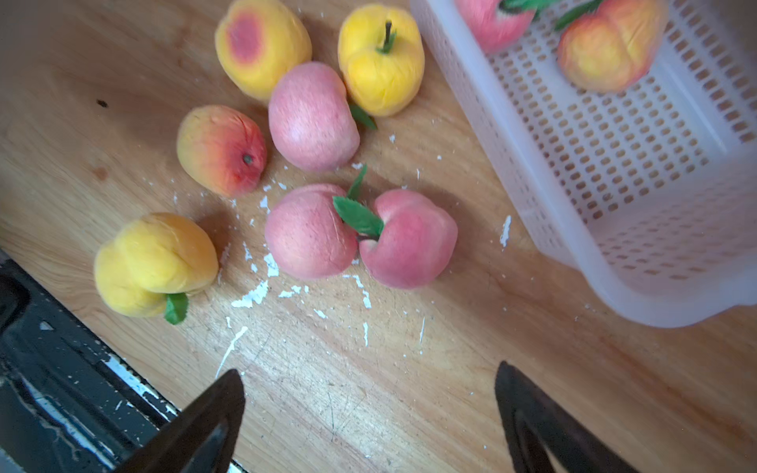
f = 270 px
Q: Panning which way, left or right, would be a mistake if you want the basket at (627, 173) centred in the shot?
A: Left.
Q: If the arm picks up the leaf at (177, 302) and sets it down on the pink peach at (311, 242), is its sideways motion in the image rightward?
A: Yes.
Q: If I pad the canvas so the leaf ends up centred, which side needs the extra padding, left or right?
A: Left.
